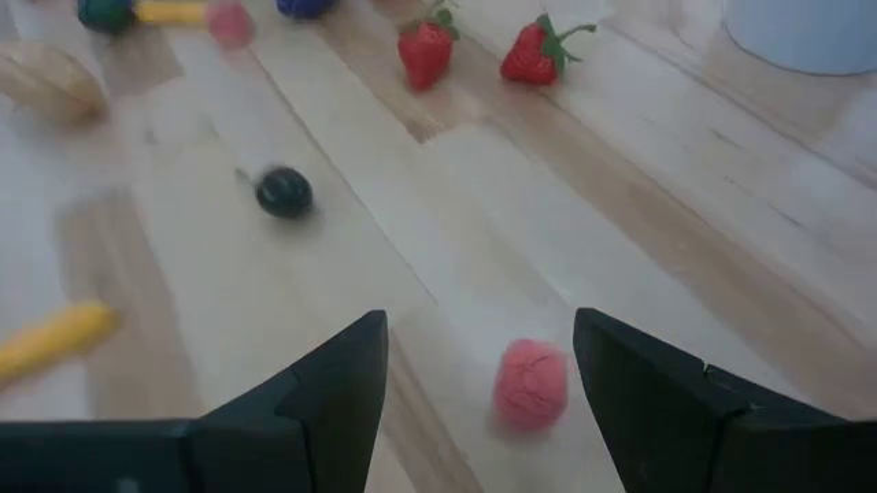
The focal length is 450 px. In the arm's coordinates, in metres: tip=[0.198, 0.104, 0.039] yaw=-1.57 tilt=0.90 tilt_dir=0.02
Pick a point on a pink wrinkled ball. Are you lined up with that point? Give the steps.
Pink wrinkled ball: pixel (530, 377)
Going straight down, the gripper lands at: (472, 391)
Error right in the picture ≈ 0.018 m
Error up in the picture ≈ -0.001 m
Picture right, in the arm's axes = (cos(yaw), sin(yaw)) = (cos(-1.57), sin(-1.57)) = (0.001, -1.000)
Picture up, in the arm's axes = (-sin(yaw), cos(yaw)) = (1.000, 0.001)
Move = error right × picture right + error up × picture up = 0.018 × (0.001, -1.000) + (-0.001) × (1.000, 0.001) = (-0.001, -0.018) m
New position = tip + move = (0.198, 0.104) + (-0.001, -0.018) = (0.197, 0.086) m
Length of the move = √((-0.001)² + (-0.018)²) = 0.018 m
Lined up (within 0.02 m)? 0.018 < 0.02, so yes
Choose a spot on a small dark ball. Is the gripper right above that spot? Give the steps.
Small dark ball: pixel (284, 196)
Going straight down, the gripper lands at: (472, 391)
Error right in the picture ≈ -0.083 m
Error up in the picture ≈ 0.083 m
Picture right, in the arm's axes = (cos(yaw), sin(yaw)) = (cos(-1.57), sin(-1.57)) = (0.001, -1.000)
Picture up, in the arm's axes = (-sin(yaw), cos(yaw)) = (1.000, 0.001)
Move = error right × picture right + error up × picture up = -0.083 × (0.001, -1.000) + 0.083 × (1.000, 0.001) = (0.083, 0.083) m
New position = tip + move = (0.198, 0.104) + (0.083, 0.083) = (0.281, 0.187) m
Length of the move = √(0.083² + 0.083²) = 0.117 m
Lined up (within 0.02 m)? 0.117 ≥ 0.02, so no
